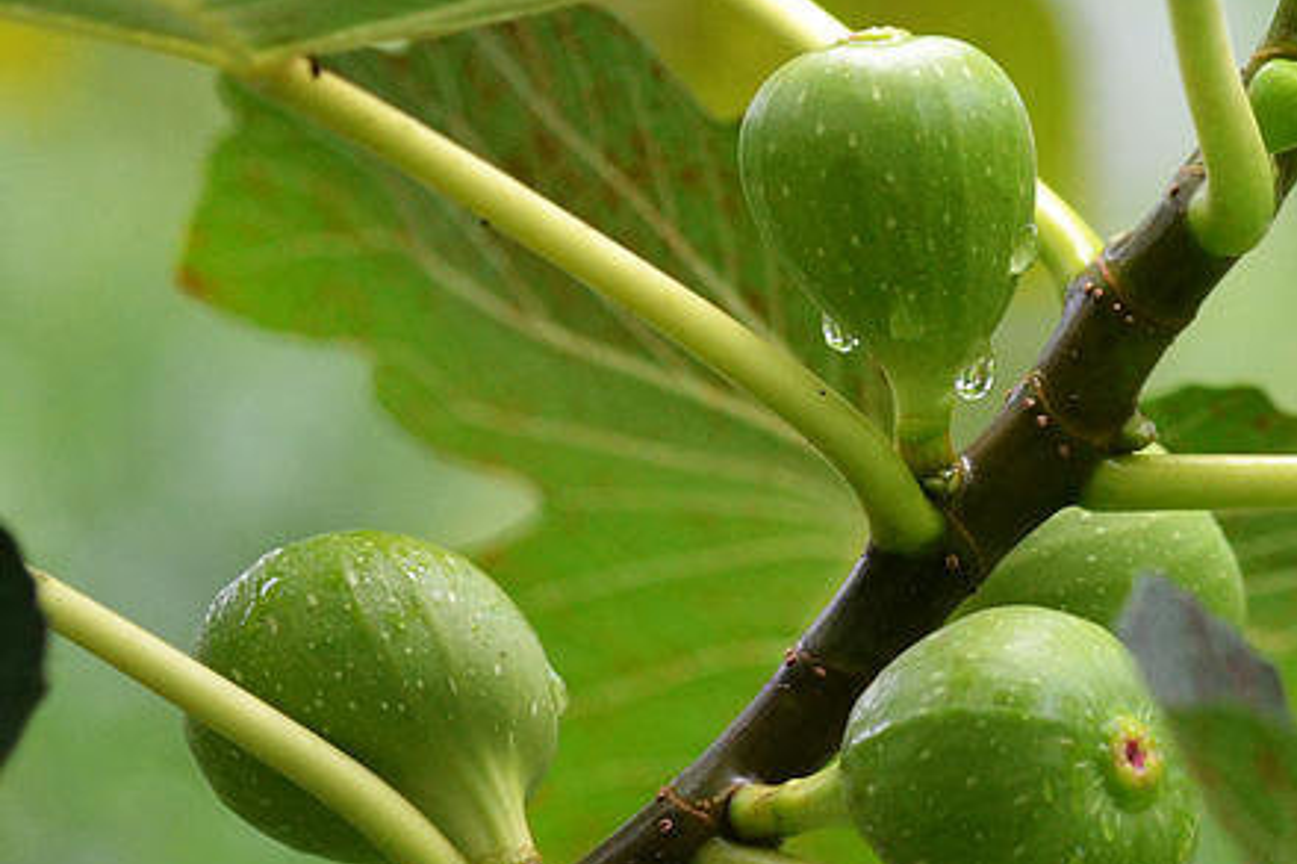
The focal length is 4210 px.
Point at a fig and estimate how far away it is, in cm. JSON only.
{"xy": [897, 207], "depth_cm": 47.4}
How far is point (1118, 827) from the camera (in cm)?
46.1
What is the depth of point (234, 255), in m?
0.602
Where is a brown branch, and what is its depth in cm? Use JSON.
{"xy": [888, 588], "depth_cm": 49.0}
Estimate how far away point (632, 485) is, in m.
0.622
